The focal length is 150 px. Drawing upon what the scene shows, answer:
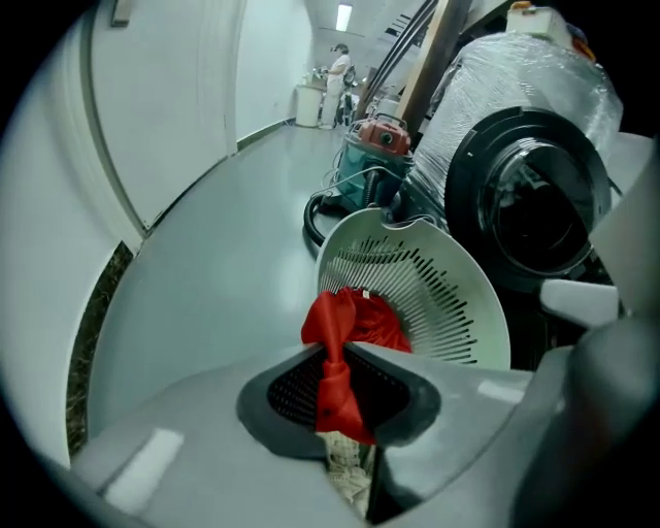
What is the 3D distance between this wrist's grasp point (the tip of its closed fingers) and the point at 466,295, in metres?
0.325

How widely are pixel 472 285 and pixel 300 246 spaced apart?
1.729ft

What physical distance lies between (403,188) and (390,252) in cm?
58.7

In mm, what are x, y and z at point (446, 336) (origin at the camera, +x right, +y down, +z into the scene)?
(278, 172, 311)

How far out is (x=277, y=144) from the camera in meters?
1.283

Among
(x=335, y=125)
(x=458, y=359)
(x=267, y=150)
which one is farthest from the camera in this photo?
(x=335, y=125)

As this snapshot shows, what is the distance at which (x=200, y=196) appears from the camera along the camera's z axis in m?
0.632

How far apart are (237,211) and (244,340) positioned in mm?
549

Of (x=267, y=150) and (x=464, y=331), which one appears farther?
(x=267, y=150)

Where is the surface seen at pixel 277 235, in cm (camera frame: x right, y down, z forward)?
(-21.0, -11.9, 58.2)

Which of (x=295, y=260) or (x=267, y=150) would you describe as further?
(x=267, y=150)

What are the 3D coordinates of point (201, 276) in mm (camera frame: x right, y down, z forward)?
(-421, 35, 418)

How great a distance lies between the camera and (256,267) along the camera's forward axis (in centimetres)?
48.3

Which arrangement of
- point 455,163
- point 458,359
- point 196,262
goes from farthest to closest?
point 196,262
point 455,163
point 458,359

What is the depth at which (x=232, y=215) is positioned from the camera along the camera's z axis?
600 millimetres

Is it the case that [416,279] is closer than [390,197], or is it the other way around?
[416,279]

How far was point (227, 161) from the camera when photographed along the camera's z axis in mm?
905

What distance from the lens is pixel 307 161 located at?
3.609 ft

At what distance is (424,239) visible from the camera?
0.307 m

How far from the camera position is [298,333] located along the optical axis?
0.397 meters

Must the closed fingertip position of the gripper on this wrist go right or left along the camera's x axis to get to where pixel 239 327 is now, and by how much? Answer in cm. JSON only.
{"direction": "left", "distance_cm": 25.6}

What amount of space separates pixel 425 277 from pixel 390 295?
0.377 feet

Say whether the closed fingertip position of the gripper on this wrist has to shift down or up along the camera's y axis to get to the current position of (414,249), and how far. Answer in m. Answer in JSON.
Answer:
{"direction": "up", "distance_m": 0.093}

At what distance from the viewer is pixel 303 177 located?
0.906 meters

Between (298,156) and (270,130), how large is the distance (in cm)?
106.7

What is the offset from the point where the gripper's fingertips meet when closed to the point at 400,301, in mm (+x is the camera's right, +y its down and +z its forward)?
(190, 49, 310)

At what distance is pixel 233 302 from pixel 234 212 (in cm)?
42.8
